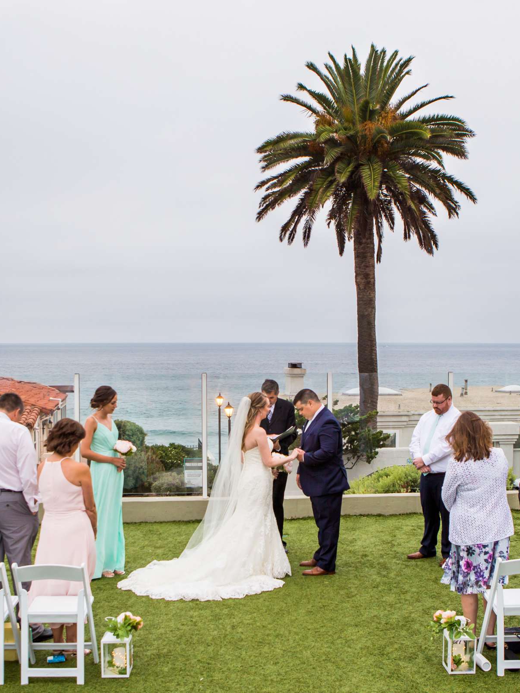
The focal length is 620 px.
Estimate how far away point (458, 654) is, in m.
4.461
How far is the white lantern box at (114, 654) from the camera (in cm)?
438.3
